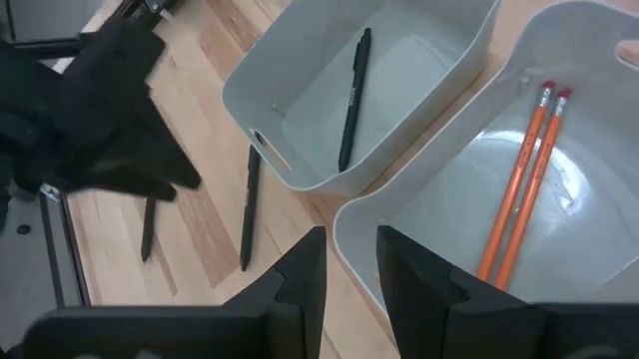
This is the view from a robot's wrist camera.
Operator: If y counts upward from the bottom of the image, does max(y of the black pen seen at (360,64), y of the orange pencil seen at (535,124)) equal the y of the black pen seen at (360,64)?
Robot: Yes.
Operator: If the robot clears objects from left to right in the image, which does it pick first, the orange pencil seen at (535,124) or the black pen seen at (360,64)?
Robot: The black pen.
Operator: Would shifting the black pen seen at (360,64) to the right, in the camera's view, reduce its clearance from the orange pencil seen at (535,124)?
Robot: Yes.
